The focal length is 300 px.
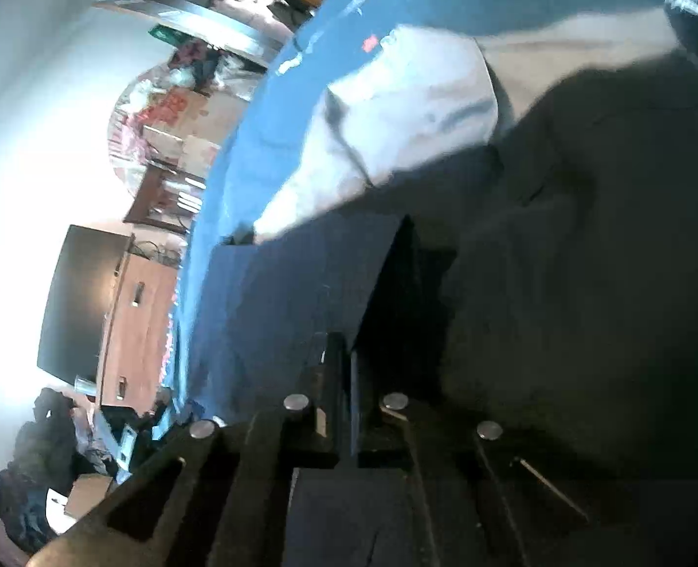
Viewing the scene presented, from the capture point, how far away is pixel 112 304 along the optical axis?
107.8cm

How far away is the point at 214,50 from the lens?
154.2cm

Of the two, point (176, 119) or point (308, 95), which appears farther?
point (176, 119)

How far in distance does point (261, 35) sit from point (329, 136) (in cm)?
251.8

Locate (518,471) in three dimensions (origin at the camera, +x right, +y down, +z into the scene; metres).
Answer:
(0.041, 0.046, 0.053)

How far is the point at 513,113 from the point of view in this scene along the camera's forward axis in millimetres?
121

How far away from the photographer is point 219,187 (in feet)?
2.093

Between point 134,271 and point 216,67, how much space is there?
61.45 inches

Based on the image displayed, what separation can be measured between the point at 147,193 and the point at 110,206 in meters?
0.269

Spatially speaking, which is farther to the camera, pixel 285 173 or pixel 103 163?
pixel 103 163

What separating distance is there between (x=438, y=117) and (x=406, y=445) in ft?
0.568

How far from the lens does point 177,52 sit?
1.500m

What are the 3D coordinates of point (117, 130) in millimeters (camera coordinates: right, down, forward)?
(-1460, -944, 1283)

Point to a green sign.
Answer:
[161,32]

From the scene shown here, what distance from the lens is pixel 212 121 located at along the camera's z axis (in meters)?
1.425

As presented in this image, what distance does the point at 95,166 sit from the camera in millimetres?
1321

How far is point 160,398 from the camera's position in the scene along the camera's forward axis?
29.9 cm

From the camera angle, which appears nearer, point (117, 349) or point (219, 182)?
point (219, 182)
